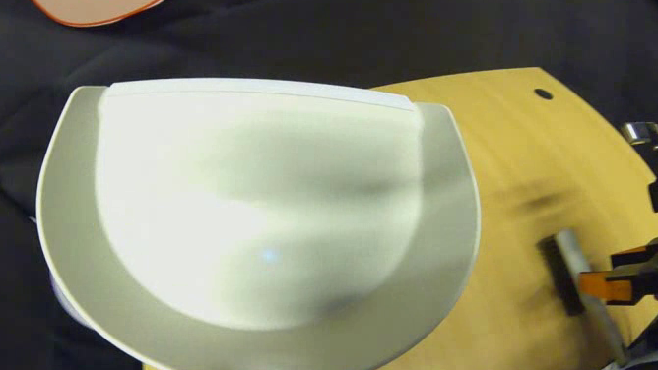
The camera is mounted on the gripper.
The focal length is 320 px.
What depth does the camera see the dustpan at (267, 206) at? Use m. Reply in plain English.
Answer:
0.140 metres from the camera.
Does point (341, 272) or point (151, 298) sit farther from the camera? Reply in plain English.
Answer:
That's point (341, 272).
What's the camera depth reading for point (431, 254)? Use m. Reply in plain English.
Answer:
About 0.137 metres from the camera.
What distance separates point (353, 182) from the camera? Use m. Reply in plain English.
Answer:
About 0.150 metres from the camera.
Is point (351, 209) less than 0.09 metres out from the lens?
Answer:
Nope
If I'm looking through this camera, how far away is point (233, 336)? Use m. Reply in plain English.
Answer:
0.111 metres or so.
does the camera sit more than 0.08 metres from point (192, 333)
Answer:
Yep
